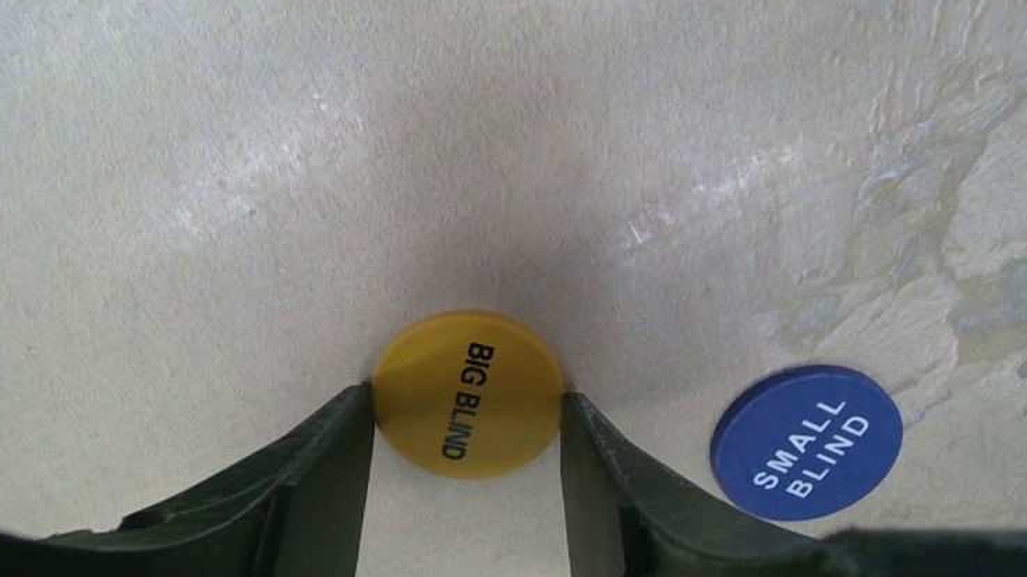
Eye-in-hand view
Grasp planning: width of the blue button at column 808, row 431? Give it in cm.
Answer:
4.7 cm.
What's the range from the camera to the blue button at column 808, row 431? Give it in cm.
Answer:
15.2 cm.
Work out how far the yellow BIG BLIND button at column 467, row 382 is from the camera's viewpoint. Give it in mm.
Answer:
143 mm.
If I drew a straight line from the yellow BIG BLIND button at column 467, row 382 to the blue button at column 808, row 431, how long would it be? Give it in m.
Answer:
0.088 m.
